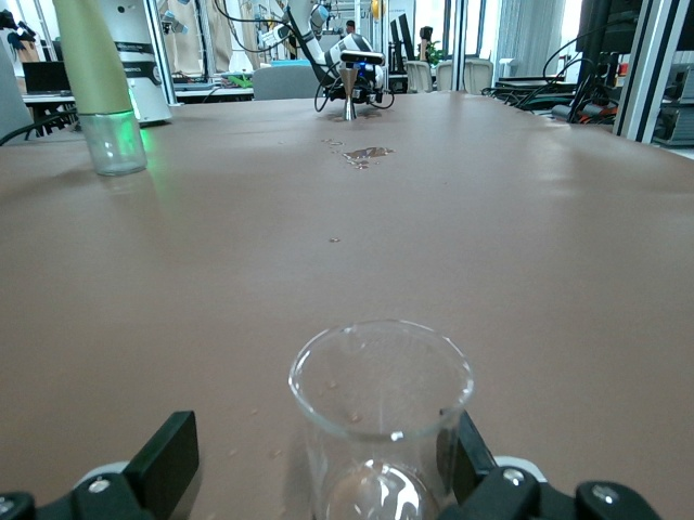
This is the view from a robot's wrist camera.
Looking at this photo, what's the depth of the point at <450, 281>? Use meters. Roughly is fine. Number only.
0.28
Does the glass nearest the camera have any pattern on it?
No, it is plain, clear and see-through.
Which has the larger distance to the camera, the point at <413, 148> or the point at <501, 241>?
point at <413, 148>
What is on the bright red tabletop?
The tabletop is brown, not red.
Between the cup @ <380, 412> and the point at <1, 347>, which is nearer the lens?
cup @ <380, 412>
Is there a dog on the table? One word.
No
